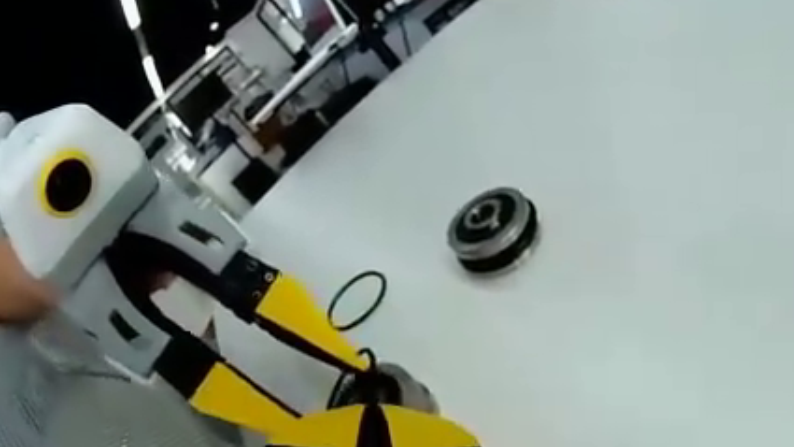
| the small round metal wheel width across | 0.041 meters |
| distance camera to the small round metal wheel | 0.164 meters |
